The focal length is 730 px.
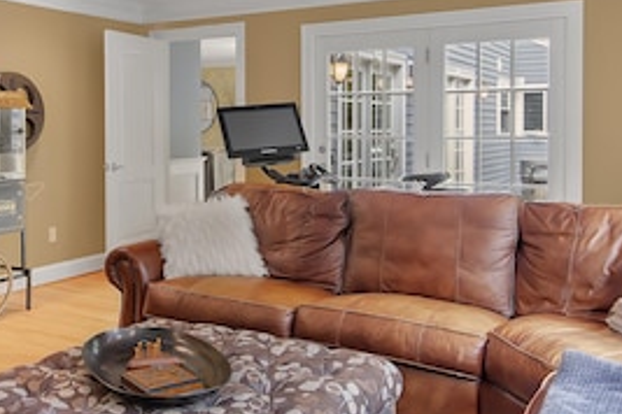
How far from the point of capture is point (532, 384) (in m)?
2.48

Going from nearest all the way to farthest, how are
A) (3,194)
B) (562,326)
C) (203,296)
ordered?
(562,326), (203,296), (3,194)

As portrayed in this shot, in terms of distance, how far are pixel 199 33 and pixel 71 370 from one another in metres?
4.39

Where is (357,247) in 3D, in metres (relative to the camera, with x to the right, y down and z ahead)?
(0.20, 0.19, 3.51)

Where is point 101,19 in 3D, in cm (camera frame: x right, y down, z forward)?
(-175, -157, 587)

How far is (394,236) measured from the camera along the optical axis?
11.2 ft

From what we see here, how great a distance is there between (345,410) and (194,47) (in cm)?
532

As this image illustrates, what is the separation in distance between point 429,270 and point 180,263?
1.18m

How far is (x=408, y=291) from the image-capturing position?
131 inches

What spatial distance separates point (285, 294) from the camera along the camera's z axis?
10.9ft

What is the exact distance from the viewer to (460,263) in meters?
3.23

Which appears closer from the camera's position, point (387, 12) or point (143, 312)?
point (143, 312)

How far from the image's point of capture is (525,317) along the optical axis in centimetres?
304

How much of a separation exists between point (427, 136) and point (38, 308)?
2961 millimetres

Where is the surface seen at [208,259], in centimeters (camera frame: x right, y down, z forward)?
(-52, 26, 359)

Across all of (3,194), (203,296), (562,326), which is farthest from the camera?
(3,194)

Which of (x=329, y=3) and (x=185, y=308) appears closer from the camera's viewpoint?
(x=185, y=308)

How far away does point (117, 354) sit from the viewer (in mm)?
2343

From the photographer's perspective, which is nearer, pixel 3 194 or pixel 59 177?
pixel 3 194

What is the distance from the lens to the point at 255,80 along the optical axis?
19.4 feet

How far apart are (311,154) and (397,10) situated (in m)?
1.24

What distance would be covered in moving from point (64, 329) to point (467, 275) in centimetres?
240

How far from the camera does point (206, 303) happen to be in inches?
130
